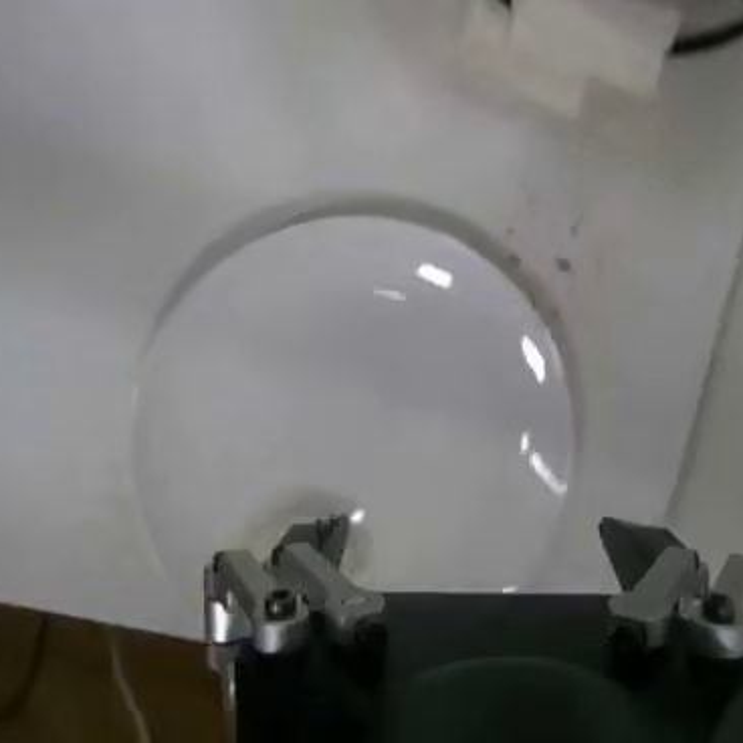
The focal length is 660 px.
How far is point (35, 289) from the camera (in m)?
0.44
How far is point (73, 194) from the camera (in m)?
0.44
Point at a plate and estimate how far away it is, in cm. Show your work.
Location: (360, 386)
Endpoints: (142, 397), (570, 405)
Span in pixels = √((570 - 142)² + (405 - 397)²) = 428 px
Physical span ≈ 31.5 cm
Distance from the camera = focal length · physical span / span in pixels = 660 · 31.5 / 428 = 48.6 cm
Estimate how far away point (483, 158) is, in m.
0.51
